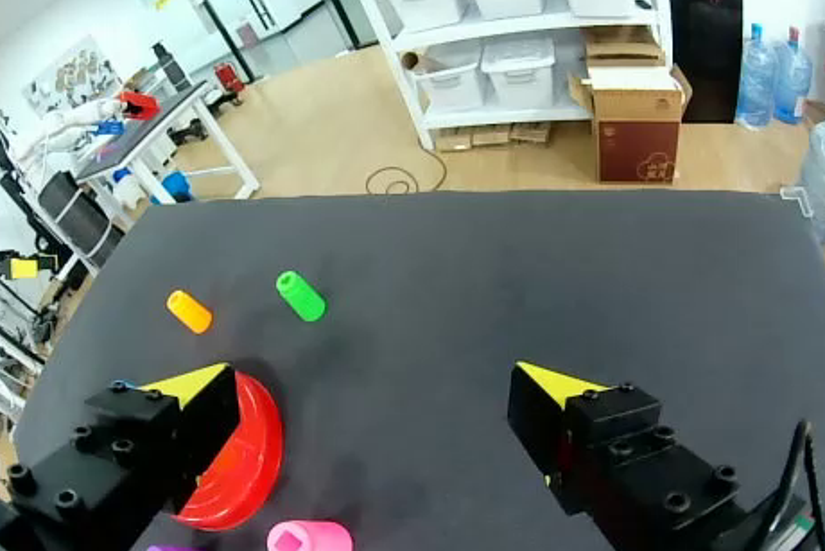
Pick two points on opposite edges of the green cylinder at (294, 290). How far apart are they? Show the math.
Physical size ~ 5.7 cm
Edges: (280, 275), (320, 316)
Size in the image = sqrt((320 - 280)**2 + (316 - 275)**2) = 57 px
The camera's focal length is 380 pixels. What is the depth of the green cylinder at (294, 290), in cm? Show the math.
Distance = focal length * physical size / size in the image = 380 * 5.7 / 57 = 38.0 cm
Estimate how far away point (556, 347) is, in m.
0.26
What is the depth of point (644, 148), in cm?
113.9
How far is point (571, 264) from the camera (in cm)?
30.6
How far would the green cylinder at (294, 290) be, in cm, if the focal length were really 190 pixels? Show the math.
Distance = focal length * physical size / size in the image = 190 * 5.7 / 57 = 19.0 cm
